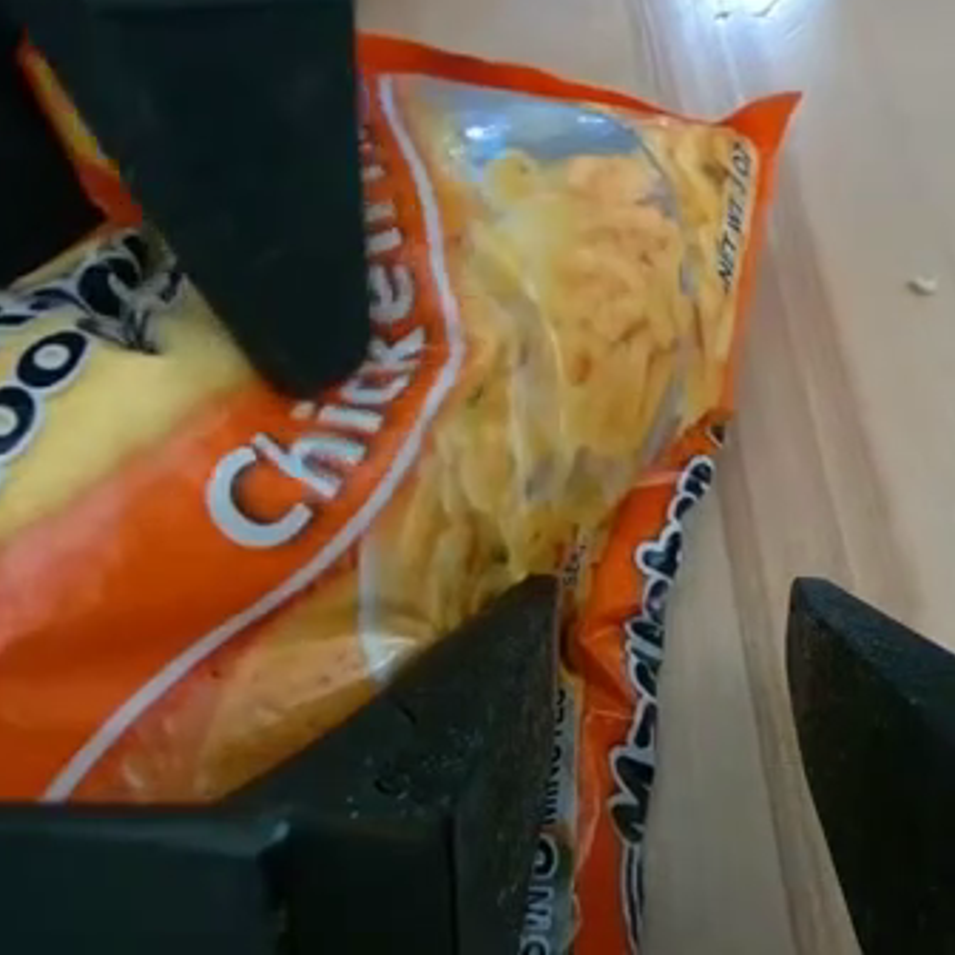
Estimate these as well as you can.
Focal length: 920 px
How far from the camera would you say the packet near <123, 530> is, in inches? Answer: 3.4 inches
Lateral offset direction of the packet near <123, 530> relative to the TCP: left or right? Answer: Left
